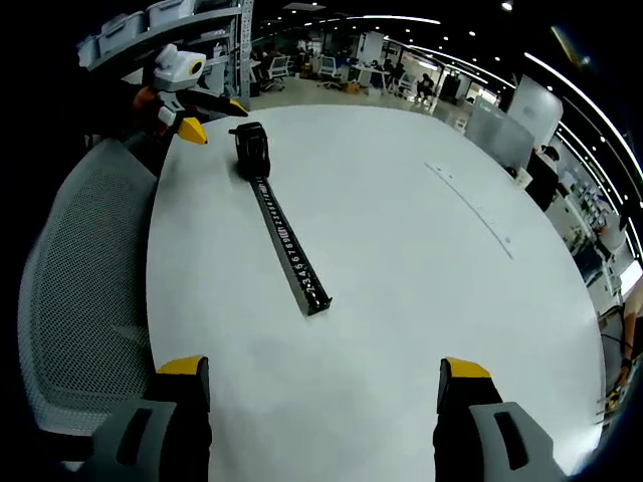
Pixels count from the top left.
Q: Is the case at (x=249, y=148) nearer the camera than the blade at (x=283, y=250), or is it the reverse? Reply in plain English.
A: the blade
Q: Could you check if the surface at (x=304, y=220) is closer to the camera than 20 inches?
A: yes
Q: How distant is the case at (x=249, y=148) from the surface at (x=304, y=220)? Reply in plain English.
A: Around 5.9 inches.
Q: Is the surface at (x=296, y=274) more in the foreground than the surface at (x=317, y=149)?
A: yes
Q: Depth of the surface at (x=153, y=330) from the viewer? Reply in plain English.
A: Around 6.7 inches.
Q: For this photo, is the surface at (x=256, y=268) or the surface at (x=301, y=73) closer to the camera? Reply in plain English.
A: I'd say the surface at (x=256, y=268).
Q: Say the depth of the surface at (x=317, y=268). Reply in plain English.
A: 9.5 inches or so.
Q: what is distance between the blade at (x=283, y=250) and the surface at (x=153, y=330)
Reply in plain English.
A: I get 7.2 inches.
